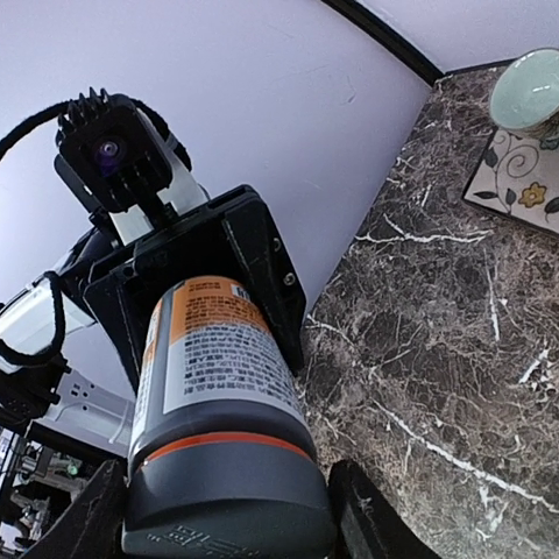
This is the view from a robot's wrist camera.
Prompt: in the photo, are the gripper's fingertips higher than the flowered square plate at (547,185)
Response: No.

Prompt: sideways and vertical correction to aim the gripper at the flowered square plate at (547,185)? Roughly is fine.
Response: 333 mm to the right, then 41 mm up.

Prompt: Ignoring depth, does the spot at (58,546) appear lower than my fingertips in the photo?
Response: Yes.

